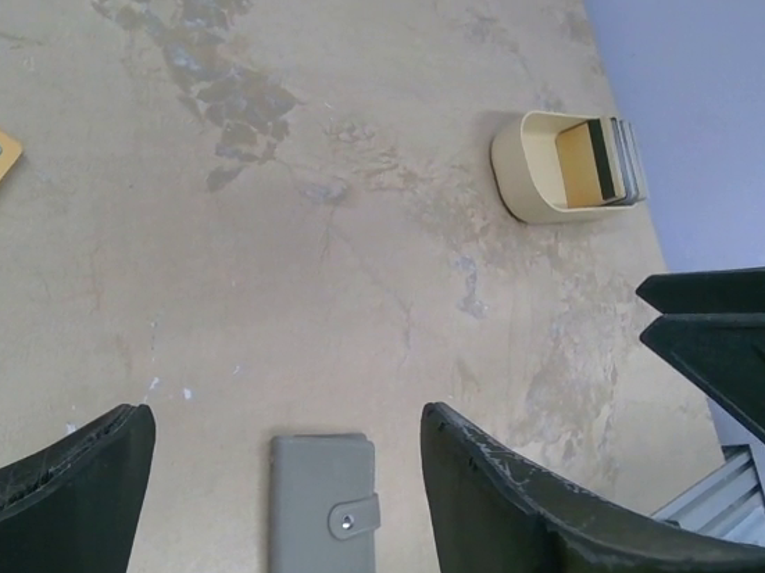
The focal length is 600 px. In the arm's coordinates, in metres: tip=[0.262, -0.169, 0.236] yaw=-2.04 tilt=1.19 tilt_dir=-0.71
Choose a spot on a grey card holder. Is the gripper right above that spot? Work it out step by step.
Grey card holder: pixel (325, 504)
Going straight down, the gripper lands at: (93, 460)
Error right in the picture ≈ 0.145 m
Error up in the picture ≈ -0.023 m
Picture right, in the arm's axes = (cos(yaw), sin(yaw)) = (cos(-2.04), sin(-2.04)) = (-0.452, -0.892)
Picture up, in the arm's axes = (-sin(yaw), cos(yaw)) = (0.892, -0.452)
Move = error right × picture right + error up × picture up = 0.145 × (-0.452, -0.892) + (-0.023) × (0.892, -0.452) = (-0.086, -0.119) m
New position = tip + move = (0.262, -0.169) + (-0.086, -0.119) = (0.176, -0.288) m
Distance to move = √((-0.086)² + (-0.119)²) = 0.147 m
Lined up (within 0.02 m)? 0.147 ≥ 0.02, so no
